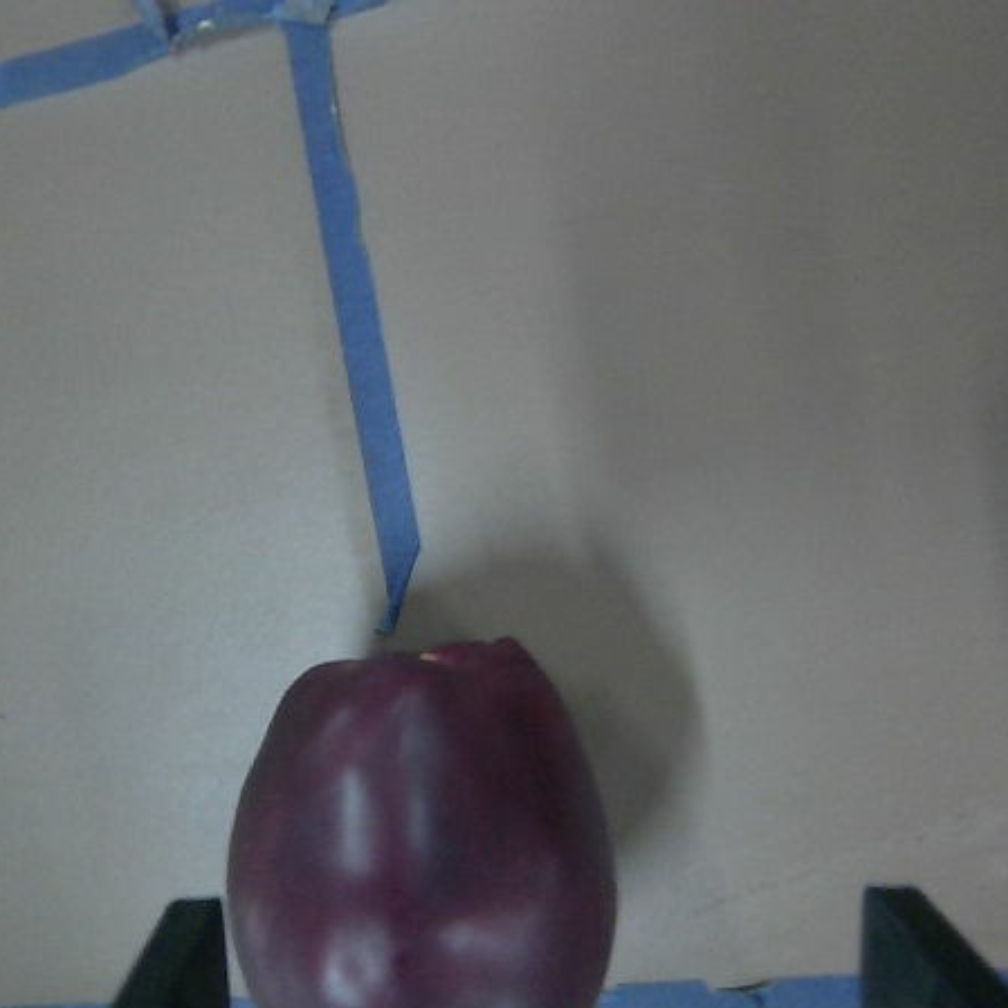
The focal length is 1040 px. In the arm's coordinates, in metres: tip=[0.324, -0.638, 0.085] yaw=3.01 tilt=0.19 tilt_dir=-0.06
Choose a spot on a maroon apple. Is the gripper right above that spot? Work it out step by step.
Maroon apple: at (423, 869)
Spot straight below the gripper: (564, 818)
Offset right in the image: about -0.025 m
Offset up in the image: about -0.006 m
Image right, in the arm's axes = (cos(yaw), sin(yaw)) = (cos(3.01), sin(3.01)) = (-0.991, 0.131)
Image up, in the arm's axes = (-sin(yaw), cos(yaw)) = (-0.131, -0.991)
Move = offset right * image right + offset up * image up = -0.025 * (-0.991, 0.131) + (-0.006) * (-0.131, -0.991) = (0.026, 0.003) m
New position = tip + move = (0.324, -0.638) + (0.026, 0.003) = (0.350, -0.635) m
Distance to move = sqrt(0.026^2 + 0.003^2) = 0.026 m
Lined up (within 0.02 m)? 0.026 >= 0.02, so no
